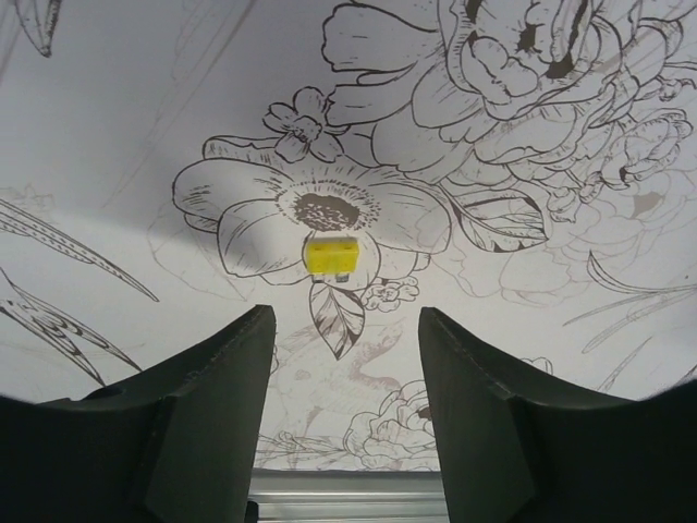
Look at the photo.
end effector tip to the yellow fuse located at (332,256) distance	2.2 centimeters
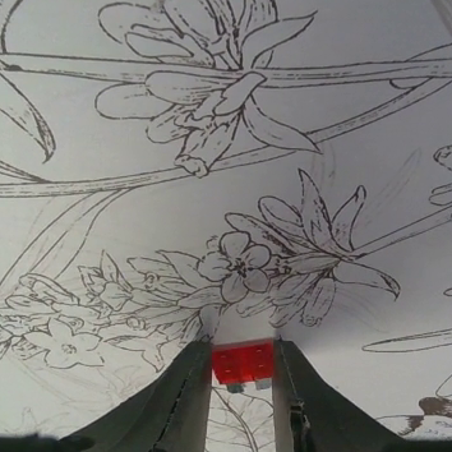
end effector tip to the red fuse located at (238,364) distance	0.6 centimeters
